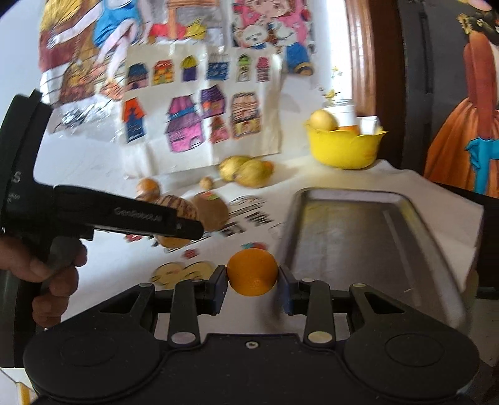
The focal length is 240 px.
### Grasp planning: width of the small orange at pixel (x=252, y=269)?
1.1 inches

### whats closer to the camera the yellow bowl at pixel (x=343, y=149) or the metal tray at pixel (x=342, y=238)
the metal tray

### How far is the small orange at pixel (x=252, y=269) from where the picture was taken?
4.8 inches

